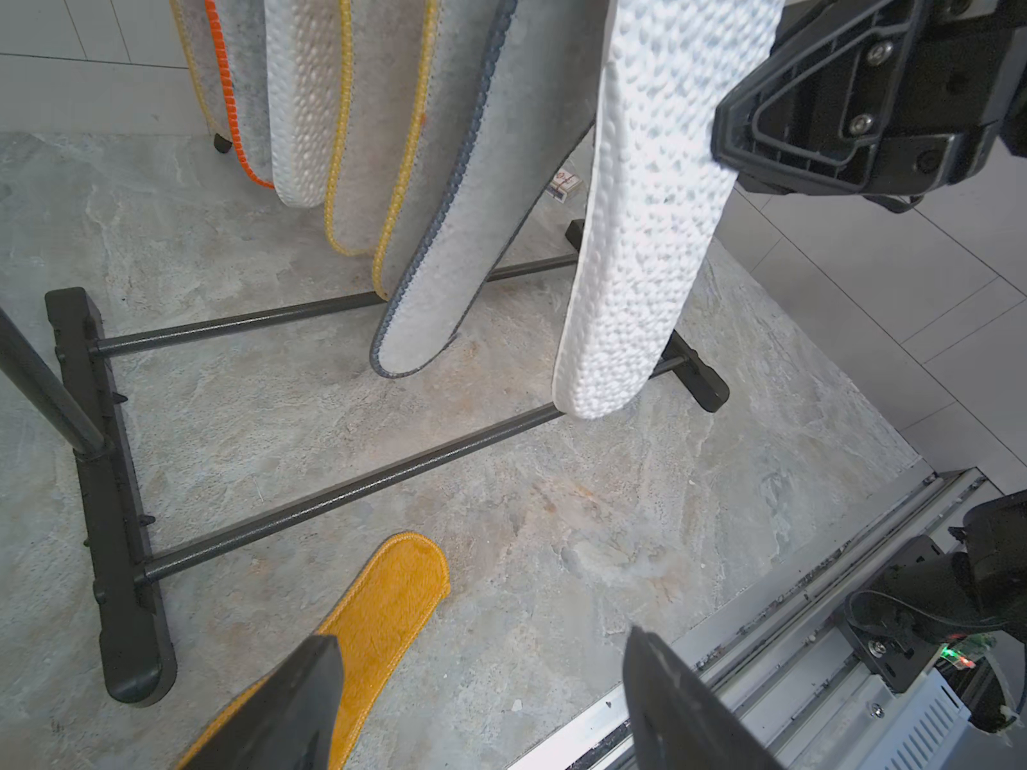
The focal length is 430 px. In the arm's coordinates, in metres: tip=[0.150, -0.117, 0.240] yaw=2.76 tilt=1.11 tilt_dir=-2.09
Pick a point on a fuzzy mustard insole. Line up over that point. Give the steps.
Fuzzy mustard insole: at (376, 621)
Where the gripper would land: (389, 704)
Gap right in the image ≈ -0.015 m
Gap up in the image ≈ 0.045 m
Image right, in the arm's axes = (cos(yaw), sin(yaw)) = (cos(2.76), sin(2.76)) = (-0.928, 0.372)
Image up, in the arm's axes = (-sin(yaw), cos(yaw)) = (-0.372, -0.928)
Move = gap right · image right + gap up · image up = -0.015 · (-0.928, 0.372) + 0.045 · (-0.372, -0.928) = (-0.003, -0.047) m
Goal = tip + move = (0.150, -0.117) + (-0.003, -0.047) = (0.147, -0.164) m
Length of the move = √((-0.003)² + (-0.047)²) = 0.047 m
Lined up to begin with (within 0.02 m)? 0.047 ≥ 0.02, so no
